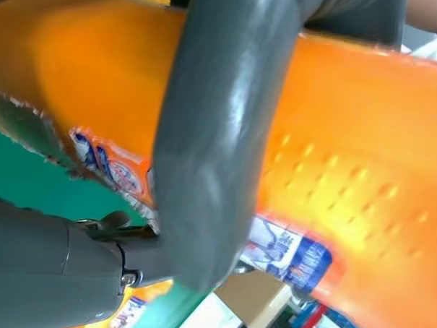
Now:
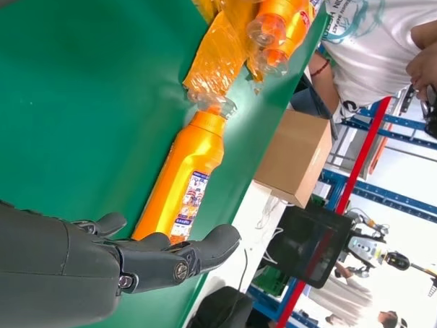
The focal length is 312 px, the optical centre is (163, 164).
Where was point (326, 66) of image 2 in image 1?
hidden
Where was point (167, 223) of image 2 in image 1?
out of view
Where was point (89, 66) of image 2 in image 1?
[47, 181]
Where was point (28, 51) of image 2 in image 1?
out of view
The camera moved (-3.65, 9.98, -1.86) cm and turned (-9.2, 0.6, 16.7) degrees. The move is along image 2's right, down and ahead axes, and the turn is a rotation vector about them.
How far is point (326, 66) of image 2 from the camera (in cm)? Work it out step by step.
In image 1: hidden, so can't triangulate
Depth ≈ 86.5 cm
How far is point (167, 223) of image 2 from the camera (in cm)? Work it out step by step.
In image 1: out of view, so can't triangulate
Depth ≈ 42.3 cm
